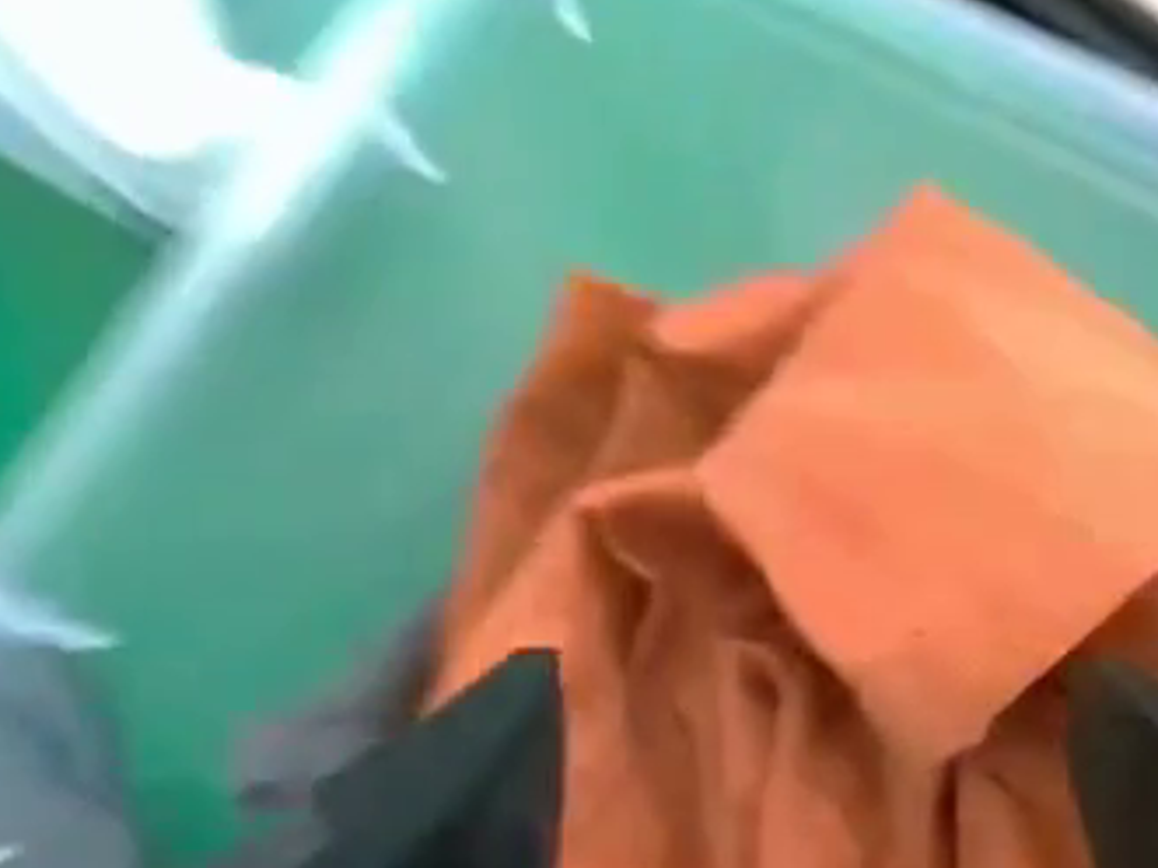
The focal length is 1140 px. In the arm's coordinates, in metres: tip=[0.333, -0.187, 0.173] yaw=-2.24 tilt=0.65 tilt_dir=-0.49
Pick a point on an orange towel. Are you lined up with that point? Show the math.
Orange towel: at (984, 621)
Going straight down, the gripper lands at: (843, 739)
Offset right in the image: about 0.017 m
Offset up in the image: about 0.011 m
Image right, in the arm's axes = (cos(yaw), sin(yaw)) = (cos(-2.24), sin(-2.24)) = (-0.620, -0.784)
Image up, in the arm's axes = (-sin(yaw), cos(yaw)) = (0.784, -0.620)
Move = offset right * image right + offset up * image up = 0.017 * (-0.620, -0.784) + 0.011 * (0.784, -0.620) = (-0.002, -0.020) m
New position = tip + move = (0.333, -0.187) + (-0.002, -0.020) = (0.331, -0.207) m
Distance to move = sqrt((-0.002)^2 + (-0.020)^2) = 0.02010 m
Lined up (within 0.02 m)? 0.02010 >= 0.02, so no
